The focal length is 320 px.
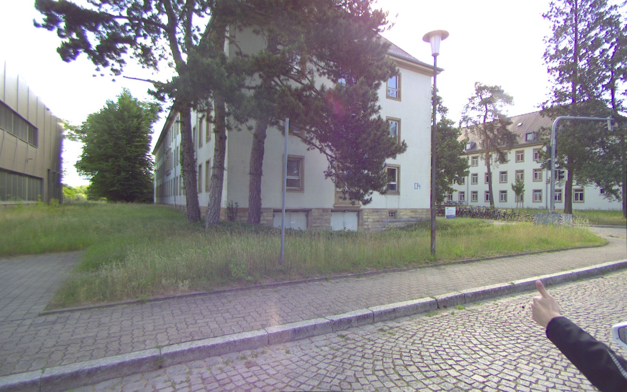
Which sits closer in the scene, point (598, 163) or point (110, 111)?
point (598, 163)

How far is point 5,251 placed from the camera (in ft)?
26.6

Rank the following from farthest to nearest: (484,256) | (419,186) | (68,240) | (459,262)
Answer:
(419,186) > (68,240) > (484,256) > (459,262)

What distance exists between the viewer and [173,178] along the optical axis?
3938 centimetres

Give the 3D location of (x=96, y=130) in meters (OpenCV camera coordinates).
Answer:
(-29.84, -8.81, 43.67)

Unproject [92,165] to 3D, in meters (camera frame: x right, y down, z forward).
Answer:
(-29.08, -4.12, 41.83)

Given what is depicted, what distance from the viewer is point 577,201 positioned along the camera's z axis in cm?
5096

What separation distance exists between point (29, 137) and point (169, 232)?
25.4 m

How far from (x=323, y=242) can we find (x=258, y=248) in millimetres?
2403

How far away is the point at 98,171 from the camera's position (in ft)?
138

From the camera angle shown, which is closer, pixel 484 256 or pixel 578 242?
pixel 484 256

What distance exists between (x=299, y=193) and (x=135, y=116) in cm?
3749

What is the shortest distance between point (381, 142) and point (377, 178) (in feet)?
9.88

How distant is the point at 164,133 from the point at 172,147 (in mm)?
11283

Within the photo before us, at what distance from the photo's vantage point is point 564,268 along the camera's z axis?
289 inches

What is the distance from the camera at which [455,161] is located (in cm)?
3796

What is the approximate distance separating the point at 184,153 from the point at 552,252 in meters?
14.1

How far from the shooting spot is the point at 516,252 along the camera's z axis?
910 centimetres

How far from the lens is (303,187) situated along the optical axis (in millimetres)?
20749

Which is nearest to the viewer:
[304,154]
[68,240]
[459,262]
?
[459,262]

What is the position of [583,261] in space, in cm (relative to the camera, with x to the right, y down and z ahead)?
(674, 153, 810)

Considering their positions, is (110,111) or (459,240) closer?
(459,240)

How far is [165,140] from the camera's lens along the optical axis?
50.8 metres
